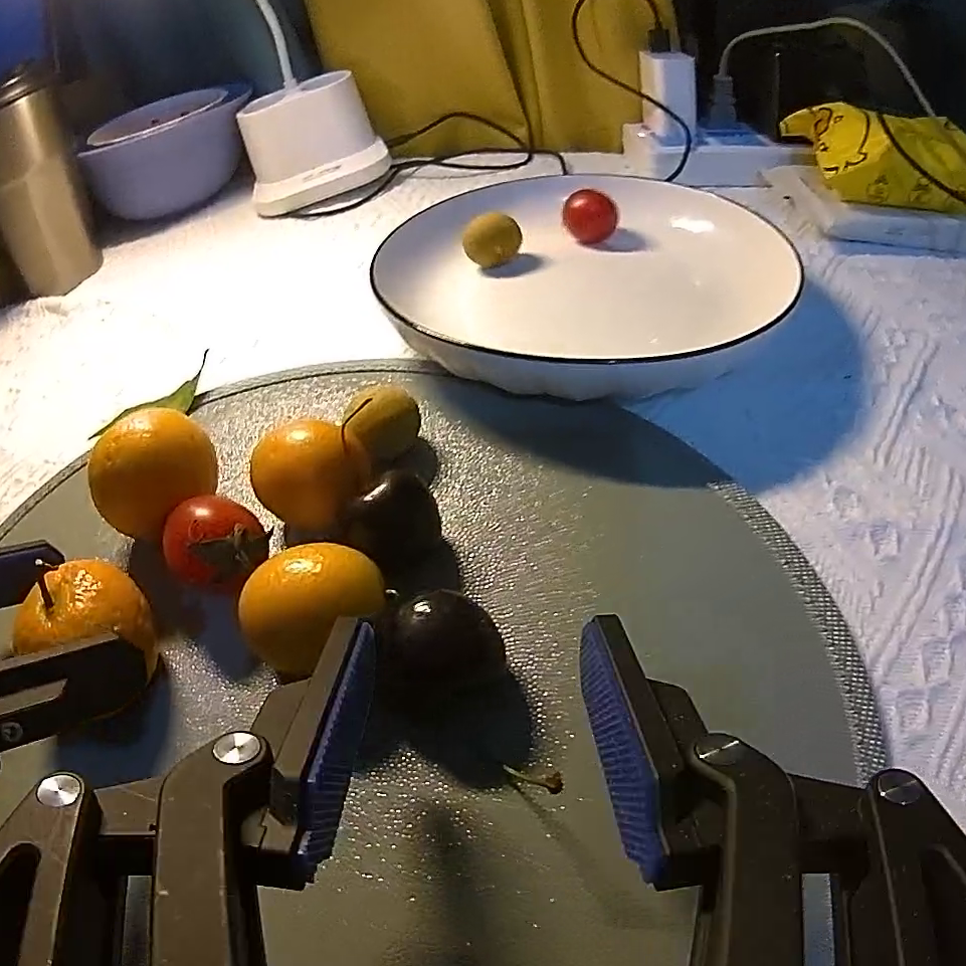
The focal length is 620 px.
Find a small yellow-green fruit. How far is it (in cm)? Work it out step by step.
Pixel: (493, 237)
Opposite edges: (463, 251), (519, 228)
Apparent span = √((519 - 463)² + (251 - 228)²) = 61 px
Real span ≈ 2.8 cm
Depth = focal length × real span / apparent span = 620 × 2.8 / 61 = 28.5 cm
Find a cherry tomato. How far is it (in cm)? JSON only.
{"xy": [591, 215], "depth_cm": 27.4}
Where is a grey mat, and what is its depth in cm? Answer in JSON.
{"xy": [687, 617], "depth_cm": 15.0}
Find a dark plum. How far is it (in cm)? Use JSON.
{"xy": [437, 639], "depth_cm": 13.3}
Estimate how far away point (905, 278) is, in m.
0.253
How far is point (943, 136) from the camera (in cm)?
25.2
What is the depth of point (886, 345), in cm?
21.8
